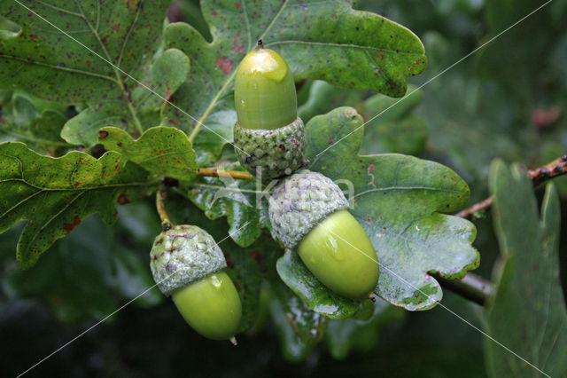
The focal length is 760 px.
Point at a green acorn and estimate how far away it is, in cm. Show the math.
Position in the image: (267, 115)
Opposite edges: (259, 41), (275, 177)
Apparent size = √((275 − 259)² + (177 − 41)²) = 137 px
Actual size ≈ 3.2 cm
Distance from the camera = focal length × actual size ÷ apparent size = 760 × 3.2 ÷ 137 = 17.8 cm
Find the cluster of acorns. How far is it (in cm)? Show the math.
Position in the image: (289, 208)
Opposite edges: (230, 339), (286, 65)
Apparent size = √((286 − 230)² + (339 − 65)²) = 280 px
Actual size ≈ 6.5 cm
Distance from the camera = focal length × actual size ÷ apparent size = 760 × 6.5 ÷ 280 = 17.6 cm
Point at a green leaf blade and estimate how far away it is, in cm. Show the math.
Position in the image: (398, 210)
Opposite edges: (325, 114), (449, 278)
Apparent size = √((449 − 325)² + (278 − 114)²) = 206 px
Actual size ≈ 5.1 cm
Distance from the camera = focal length × actual size ÷ apparent size = 760 × 5.1 ÷ 206 = 18.8 cm
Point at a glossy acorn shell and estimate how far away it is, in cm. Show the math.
Position in the image: (341, 255)
Opposite edges: (319, 223), (368, 295)
Apparent size = √((368 − 319)² + (295 − 223)²) = 87 px
Actual size ≈ 2.0 cm
Distance from the camera = focal length × actual size ÷ apparent size = 760 × 2.0 ÷ 87 = 17.5 cm
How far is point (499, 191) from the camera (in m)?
0.173
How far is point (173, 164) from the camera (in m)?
0.190
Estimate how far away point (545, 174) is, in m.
0.203
